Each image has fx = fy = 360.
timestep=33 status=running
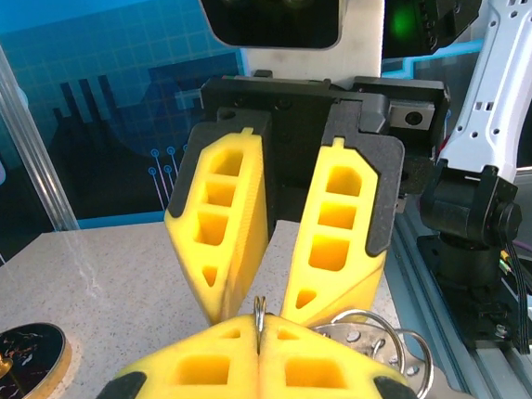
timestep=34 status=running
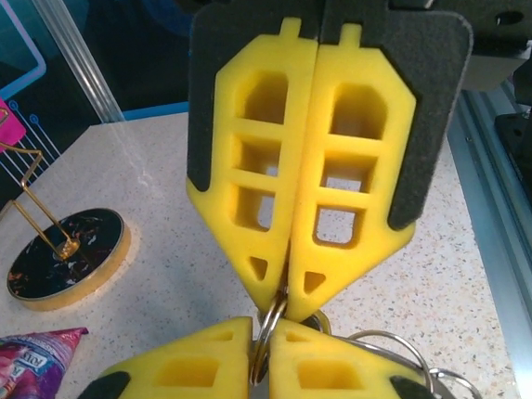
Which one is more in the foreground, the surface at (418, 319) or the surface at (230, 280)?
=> the surface at (418, 319)
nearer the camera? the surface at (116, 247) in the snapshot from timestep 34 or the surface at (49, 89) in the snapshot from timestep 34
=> the surface at (116, 247) in the snapshot from timestep 34
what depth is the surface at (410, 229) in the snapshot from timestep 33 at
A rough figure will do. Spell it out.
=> fifty-seven centimetres
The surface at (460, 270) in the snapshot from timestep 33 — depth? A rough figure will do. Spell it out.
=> forty-one centimetres
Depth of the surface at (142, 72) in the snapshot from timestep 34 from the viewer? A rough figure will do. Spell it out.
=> seventy-eight centimetres
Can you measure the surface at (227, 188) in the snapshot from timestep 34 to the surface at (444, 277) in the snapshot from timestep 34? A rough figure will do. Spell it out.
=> thirty centimetres
